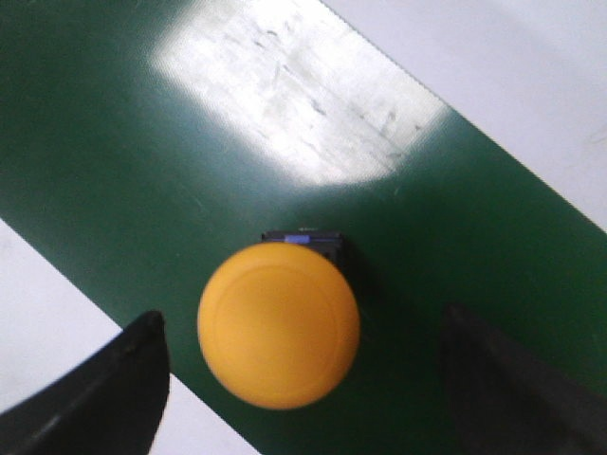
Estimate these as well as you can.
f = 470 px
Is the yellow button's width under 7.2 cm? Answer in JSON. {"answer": true}
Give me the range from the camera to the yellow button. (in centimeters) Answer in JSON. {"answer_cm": 9.7}
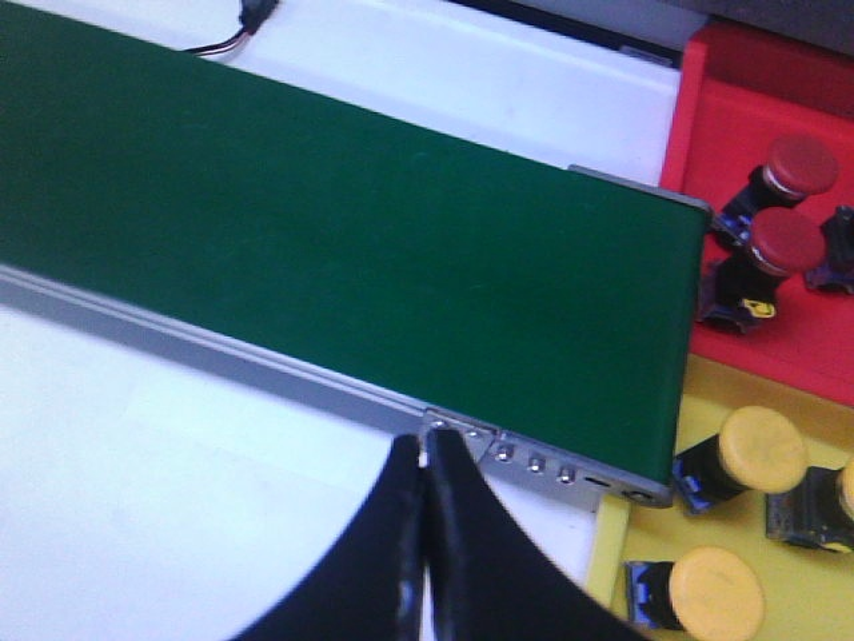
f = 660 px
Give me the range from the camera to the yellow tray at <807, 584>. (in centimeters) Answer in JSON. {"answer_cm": 34.0}
